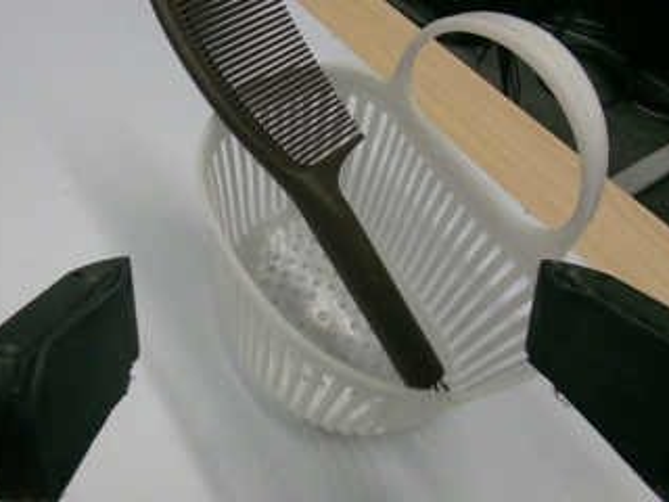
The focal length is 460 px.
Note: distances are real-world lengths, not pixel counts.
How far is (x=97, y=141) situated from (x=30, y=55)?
0.333 ft

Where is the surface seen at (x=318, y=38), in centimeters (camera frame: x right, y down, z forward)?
(-1.3, -16.5, 35.3)

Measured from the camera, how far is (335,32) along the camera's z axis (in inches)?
14.84

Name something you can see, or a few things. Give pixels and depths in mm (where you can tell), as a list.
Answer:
- dark comb (323,178)
- white slotted basket (325,398): 168 mm

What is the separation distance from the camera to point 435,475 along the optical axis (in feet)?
0.65

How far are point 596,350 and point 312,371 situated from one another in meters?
0.09

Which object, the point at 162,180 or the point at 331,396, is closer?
the point at 331,396

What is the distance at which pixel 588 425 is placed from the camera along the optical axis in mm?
220

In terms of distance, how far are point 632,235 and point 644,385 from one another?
280 mm

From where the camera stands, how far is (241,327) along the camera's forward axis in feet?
0.60

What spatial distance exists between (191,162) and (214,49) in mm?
134

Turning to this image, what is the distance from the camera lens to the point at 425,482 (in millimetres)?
197

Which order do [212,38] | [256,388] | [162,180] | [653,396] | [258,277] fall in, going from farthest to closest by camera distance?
[162,180] > [258,277] > [256,388] > [212,38] > [653,396]

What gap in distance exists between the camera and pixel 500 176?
30.6cm

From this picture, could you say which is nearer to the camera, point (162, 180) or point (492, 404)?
point (492, 404)

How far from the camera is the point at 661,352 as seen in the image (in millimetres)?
74

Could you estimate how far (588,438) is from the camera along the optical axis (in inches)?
8.56

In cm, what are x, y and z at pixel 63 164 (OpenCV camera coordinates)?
(-16.1, -5.2, 25.6)
